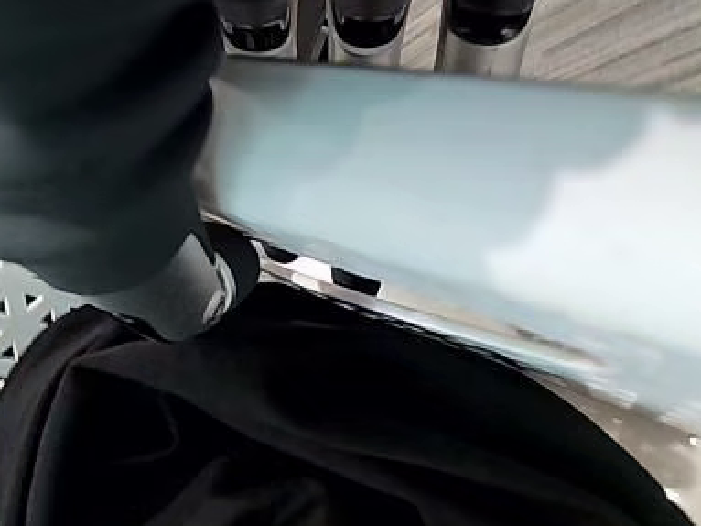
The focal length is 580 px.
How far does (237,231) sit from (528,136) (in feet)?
0.163

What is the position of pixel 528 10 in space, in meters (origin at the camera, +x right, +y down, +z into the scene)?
(0.030, -0.043, 0.105)

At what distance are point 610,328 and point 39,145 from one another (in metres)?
0.070

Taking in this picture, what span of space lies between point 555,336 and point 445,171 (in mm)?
32

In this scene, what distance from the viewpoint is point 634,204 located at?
2.74 inches

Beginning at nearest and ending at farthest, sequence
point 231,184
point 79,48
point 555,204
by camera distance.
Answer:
point 79,48
point 555,204
point 231,184

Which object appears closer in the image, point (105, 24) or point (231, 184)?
point (105, 24)

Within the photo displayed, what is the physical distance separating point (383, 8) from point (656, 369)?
0.071 m

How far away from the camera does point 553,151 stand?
70 mm

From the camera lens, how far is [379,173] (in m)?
0.078

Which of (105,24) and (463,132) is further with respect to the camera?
(463,132)

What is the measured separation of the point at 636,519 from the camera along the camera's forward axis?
0.117m

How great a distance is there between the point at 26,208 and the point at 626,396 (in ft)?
0.356

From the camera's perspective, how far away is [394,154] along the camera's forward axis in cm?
7.7

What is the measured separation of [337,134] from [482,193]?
0.021 m

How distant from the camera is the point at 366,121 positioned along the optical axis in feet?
0.257

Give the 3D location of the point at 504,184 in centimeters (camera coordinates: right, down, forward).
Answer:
(1.8, -0.9, 7.1)

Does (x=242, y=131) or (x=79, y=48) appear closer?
(x=79, y=48)

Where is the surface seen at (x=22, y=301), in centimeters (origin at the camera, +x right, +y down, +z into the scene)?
(-11.2, 1.3, 18.9)

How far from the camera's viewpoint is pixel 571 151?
0.228 feet

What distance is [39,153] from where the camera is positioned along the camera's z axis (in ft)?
0.175

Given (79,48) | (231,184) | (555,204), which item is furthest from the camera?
(231,184)

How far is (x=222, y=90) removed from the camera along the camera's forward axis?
0.090 meters
